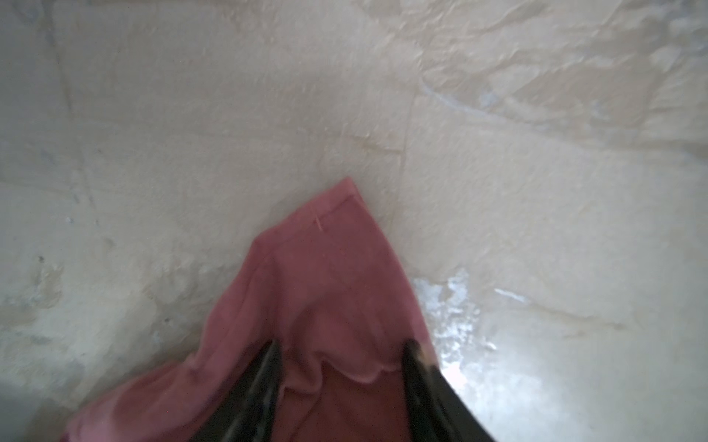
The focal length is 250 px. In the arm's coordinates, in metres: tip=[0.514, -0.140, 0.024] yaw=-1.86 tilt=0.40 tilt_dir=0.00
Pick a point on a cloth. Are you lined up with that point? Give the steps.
Cloth: pixel (325, 275)
Spot straight below the gripper: (338, 357)
Gap right in the image ≈ -0.005 m
Gap up in the image ≈ 0.030 m
Image right, in the arm's axes = (cos(yaw), sin(yaw)) = (cos(-1.86), sin(-1.86)) = (-0.285, -0.958)
Image up, in the arm's axes = (-sin(yaw), cos(yaw)) = (0.958, -0.285)
Move = gap right × image right + gap up × image up = -0.005 × (-0.285, -0.958) + 0.030 × (0.958, -0.285) = (0.030, -0.004) m
New position = tip + move = (0.514, -0.140) + (0.030, -0.004) = (0.544, -0.144) m
Length of the move = √(0.030² + (-0.004)²) = 0.030 m
Lined up (within 0.02 m)? 0.030 ≥ 0.02, so no
